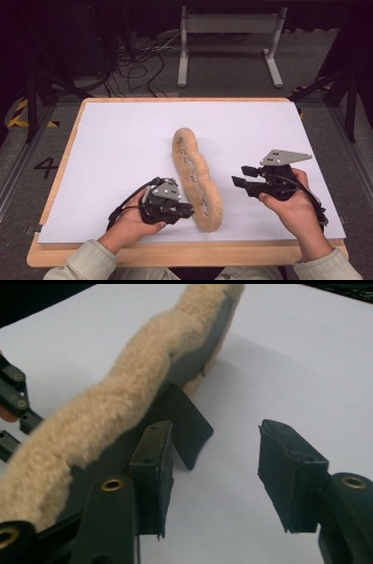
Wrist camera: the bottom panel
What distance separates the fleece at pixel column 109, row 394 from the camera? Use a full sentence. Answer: The fleece at pixel column 109, row 394 sits 0.145 m from the camera.
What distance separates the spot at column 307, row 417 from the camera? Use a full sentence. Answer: The spot at column 307, row 417 sits 0.260 m from the camera.
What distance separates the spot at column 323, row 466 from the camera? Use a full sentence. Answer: The spot at column 323, row 466 sits 0.068 m from the camera.
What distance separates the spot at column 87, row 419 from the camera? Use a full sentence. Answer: The spot at column 87, row 419 sits 0.135 m from the camera.
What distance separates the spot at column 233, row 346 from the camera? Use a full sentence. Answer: The spot at column 233, row 346 sits 0.344 m from the camera.
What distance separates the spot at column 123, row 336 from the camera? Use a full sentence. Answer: The spot at column 123, row 336 sits 0.387 m from the camera.
